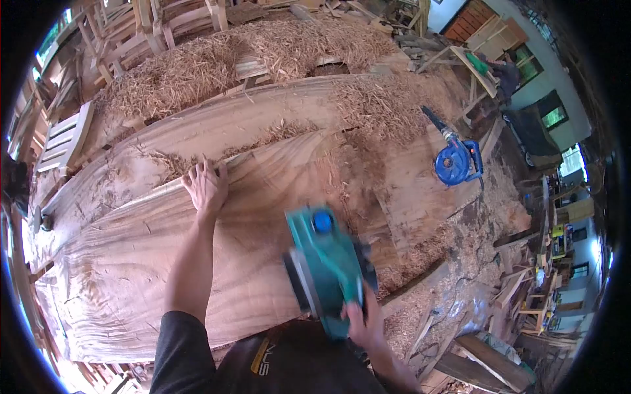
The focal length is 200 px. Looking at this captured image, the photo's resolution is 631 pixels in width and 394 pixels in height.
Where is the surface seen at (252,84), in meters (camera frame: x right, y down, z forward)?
(-0.315, -0.618, 0.915)

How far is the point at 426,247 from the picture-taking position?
1.566 meters

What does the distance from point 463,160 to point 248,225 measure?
2.342 ft

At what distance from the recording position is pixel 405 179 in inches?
24.79

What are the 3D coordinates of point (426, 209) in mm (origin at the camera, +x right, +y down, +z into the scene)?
(394, 32, 613)

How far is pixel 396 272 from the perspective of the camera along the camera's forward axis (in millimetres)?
1447

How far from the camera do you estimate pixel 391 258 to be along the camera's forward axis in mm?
498

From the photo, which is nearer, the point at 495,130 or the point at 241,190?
the point at 241,190

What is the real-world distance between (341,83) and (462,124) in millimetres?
2864

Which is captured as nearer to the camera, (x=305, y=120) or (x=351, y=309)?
(x=351, y=309)

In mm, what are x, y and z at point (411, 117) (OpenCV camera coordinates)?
(419, -347, 722)

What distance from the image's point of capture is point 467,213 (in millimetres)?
1873

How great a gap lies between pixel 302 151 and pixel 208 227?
1.002ft

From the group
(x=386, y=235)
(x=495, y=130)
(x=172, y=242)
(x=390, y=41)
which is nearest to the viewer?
(x=172, y=242)

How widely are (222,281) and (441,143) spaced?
3.043ft

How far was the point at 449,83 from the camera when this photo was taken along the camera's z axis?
2506 mm

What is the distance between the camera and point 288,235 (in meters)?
0.461

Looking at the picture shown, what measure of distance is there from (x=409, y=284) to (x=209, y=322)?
4.425ft

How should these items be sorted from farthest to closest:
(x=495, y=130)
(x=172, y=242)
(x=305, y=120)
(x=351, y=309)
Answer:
1. (x=495, y=130)
2. (x=305, y=120)
3. (x=172, y=242)
4. (x=351, y=309)

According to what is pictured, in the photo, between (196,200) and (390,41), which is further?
(390,41)

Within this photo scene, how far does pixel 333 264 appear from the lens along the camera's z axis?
0.330 m

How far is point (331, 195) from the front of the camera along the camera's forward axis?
50.6cm

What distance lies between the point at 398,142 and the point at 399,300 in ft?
3.885
